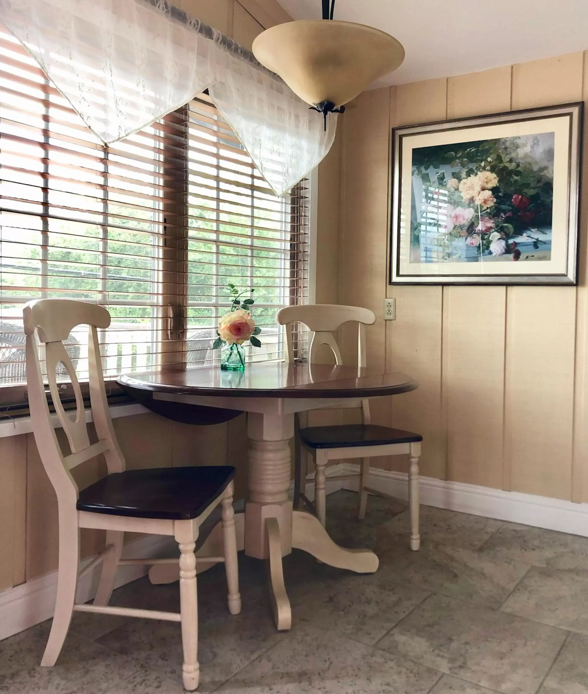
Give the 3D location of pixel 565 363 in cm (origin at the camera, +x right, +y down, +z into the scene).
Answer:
(123, 7, 279)

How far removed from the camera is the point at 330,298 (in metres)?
3.38

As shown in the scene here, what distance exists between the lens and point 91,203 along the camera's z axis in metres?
2.10

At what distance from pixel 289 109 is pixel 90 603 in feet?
7.21

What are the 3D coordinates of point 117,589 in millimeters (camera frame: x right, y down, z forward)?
(-621, 851, 2160)

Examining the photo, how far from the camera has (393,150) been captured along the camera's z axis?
320 cm

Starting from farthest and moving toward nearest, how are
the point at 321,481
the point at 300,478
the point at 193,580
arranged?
the point at 300,478
the point at 321,481
the point at 193,580

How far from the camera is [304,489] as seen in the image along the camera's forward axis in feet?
9.46

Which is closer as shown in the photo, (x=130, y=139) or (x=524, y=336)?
(x=130, y=139)

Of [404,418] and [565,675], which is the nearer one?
[565,675]

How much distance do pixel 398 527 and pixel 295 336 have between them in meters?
1.07

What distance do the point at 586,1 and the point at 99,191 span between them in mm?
2027

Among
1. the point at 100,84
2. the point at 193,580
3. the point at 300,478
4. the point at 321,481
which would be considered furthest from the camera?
the point at 300,478

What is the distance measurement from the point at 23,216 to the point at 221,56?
108 cm

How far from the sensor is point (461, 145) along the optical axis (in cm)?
300

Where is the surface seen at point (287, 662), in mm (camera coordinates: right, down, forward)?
(-18, 887, 1727)

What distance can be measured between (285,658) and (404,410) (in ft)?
5.59

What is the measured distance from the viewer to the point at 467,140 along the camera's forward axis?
9.78 feet

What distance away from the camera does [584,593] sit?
2195 mm

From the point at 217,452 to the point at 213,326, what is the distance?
1.76 feet

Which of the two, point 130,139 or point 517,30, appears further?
point 517,30

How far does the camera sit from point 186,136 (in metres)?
2.44

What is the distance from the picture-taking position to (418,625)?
1.94m
